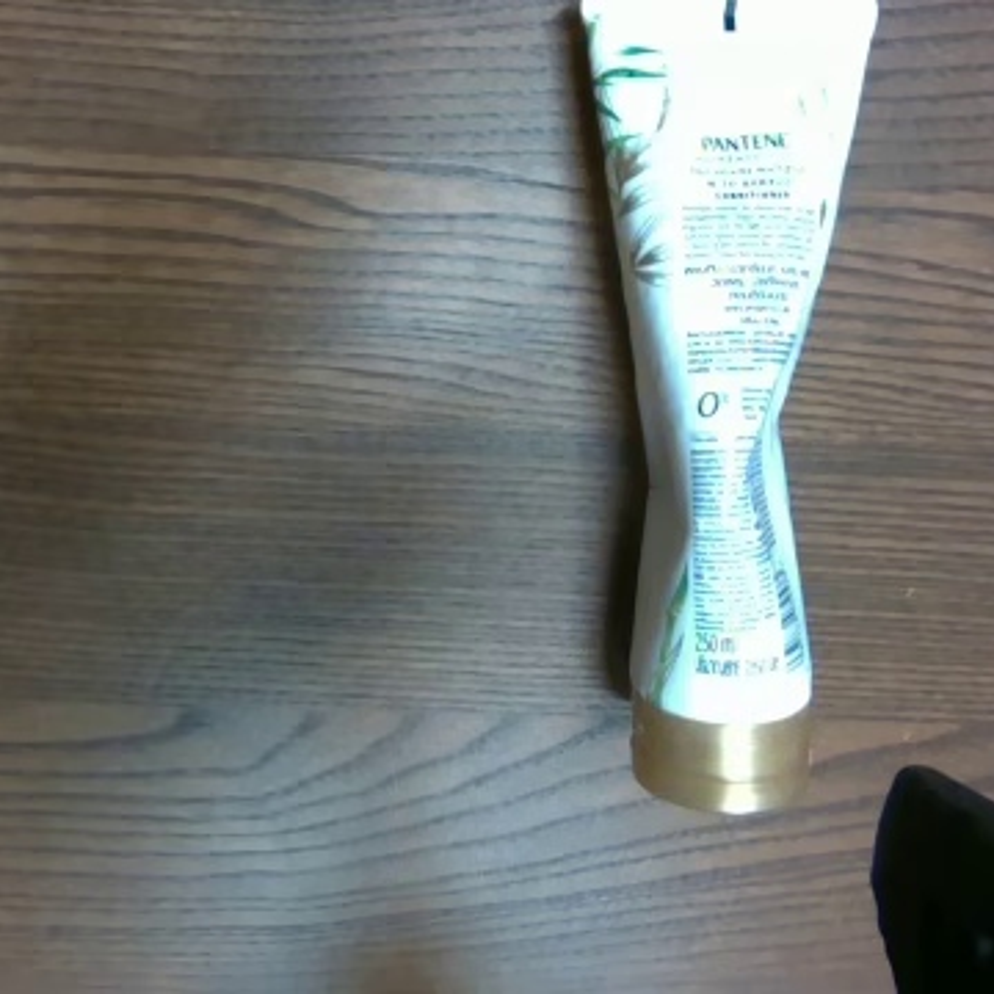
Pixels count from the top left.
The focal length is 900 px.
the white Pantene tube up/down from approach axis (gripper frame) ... up 6.8 centimeters
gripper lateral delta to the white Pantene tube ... right 8.4 centimeters
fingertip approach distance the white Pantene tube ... 17.3 centimeters
